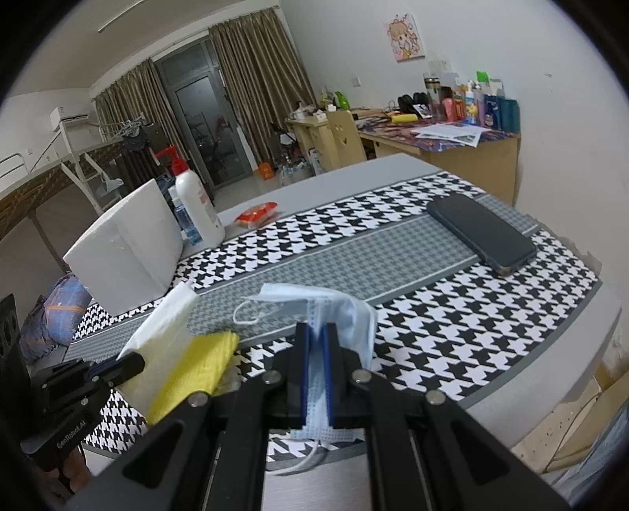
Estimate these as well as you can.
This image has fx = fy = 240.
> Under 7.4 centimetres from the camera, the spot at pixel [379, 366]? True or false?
False.
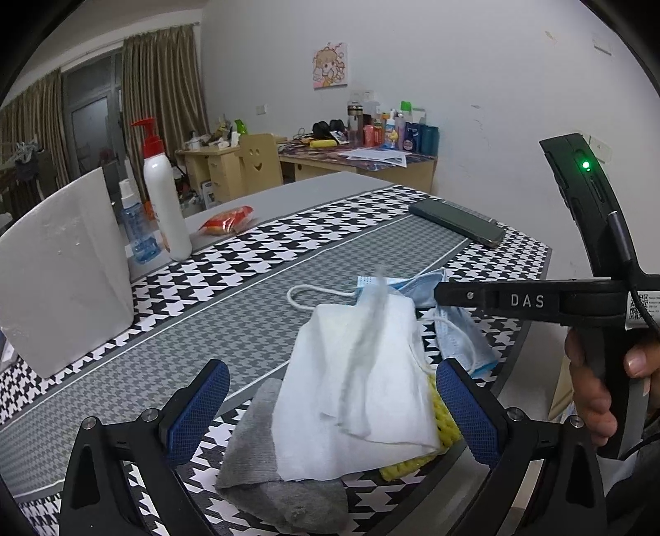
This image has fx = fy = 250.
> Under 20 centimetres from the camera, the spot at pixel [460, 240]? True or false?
False.
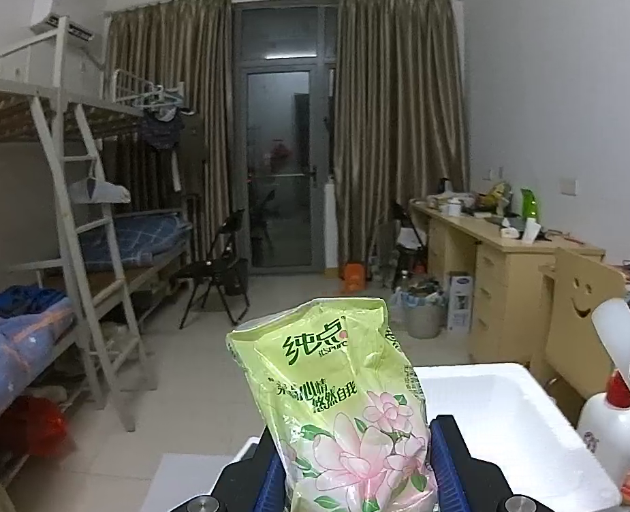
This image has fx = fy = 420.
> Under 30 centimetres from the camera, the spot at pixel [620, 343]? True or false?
True.
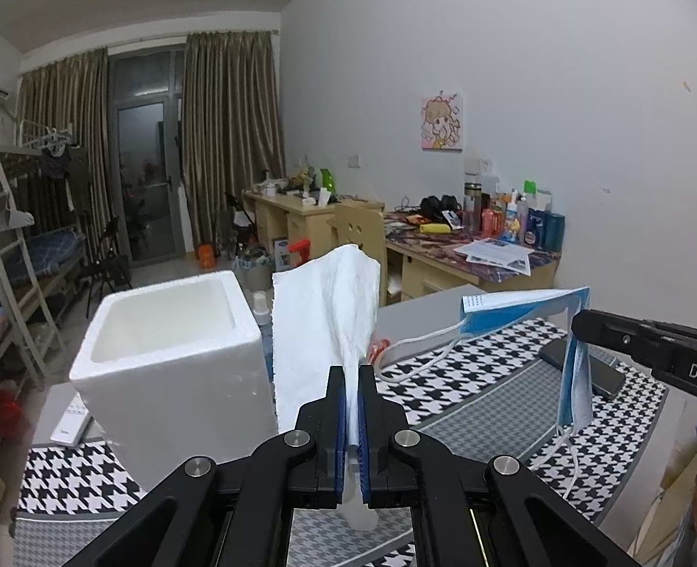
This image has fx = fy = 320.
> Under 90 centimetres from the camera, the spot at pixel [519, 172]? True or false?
False.
